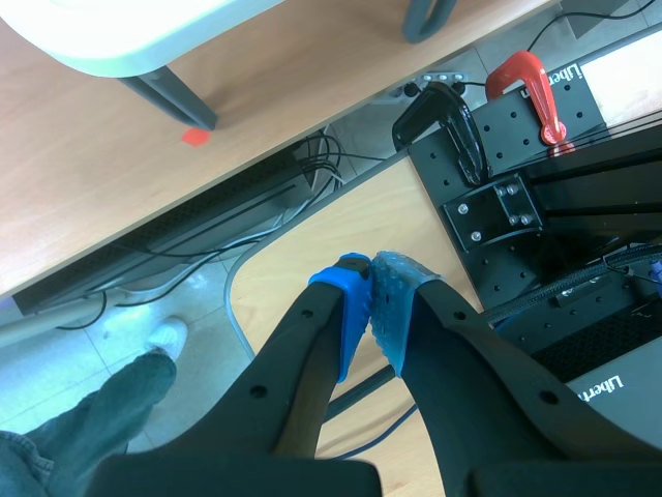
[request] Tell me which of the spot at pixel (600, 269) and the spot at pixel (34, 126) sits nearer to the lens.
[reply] The spot at pixel (600, 269)
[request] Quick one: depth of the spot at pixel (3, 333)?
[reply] 27.3 inches
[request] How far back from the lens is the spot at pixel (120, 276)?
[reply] 27.0 inches
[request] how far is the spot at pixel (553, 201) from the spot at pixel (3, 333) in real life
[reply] 33.5 inches
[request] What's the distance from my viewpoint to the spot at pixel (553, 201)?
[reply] 12.9 inches
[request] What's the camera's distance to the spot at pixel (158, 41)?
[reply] 8.3 inches
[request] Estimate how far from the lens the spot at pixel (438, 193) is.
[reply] 16.1 inches
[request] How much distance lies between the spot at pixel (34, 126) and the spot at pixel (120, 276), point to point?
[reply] 12.6 inches
